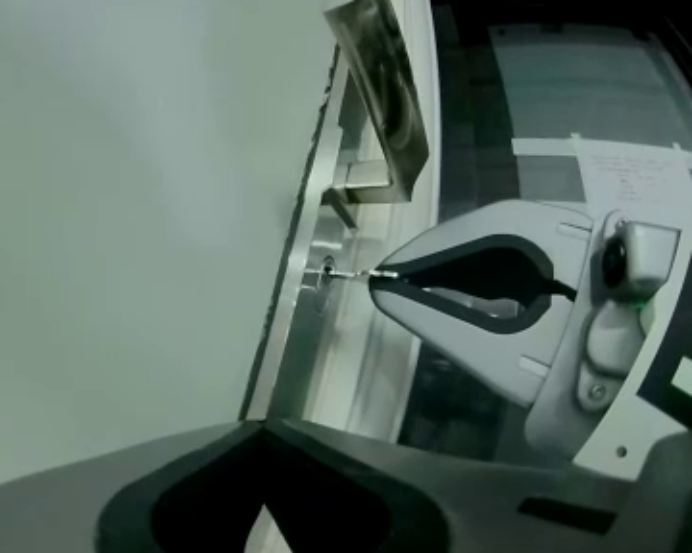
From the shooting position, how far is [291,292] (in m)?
0.162

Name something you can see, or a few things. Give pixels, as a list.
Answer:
- key shaft (350,275)

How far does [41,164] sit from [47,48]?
0.037 metres

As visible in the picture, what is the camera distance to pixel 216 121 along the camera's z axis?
109 millimetres

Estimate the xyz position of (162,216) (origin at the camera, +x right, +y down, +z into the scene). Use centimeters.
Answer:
(-6.5, -2.3, 9.0)

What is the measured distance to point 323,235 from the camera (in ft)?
0.598

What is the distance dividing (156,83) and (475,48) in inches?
42.29

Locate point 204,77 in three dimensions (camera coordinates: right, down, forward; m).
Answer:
(-0.055, -0.087, 0.100)

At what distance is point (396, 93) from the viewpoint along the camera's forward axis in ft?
0.415

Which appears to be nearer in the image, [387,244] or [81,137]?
[81,137]

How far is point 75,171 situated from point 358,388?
218mm

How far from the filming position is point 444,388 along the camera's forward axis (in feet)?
1.673

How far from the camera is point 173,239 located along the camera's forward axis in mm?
96

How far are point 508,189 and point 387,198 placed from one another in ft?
1.917

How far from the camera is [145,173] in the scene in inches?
3.19

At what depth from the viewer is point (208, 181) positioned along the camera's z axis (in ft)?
0.357

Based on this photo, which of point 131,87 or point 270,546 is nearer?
point 131,87

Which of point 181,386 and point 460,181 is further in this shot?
point 460,181
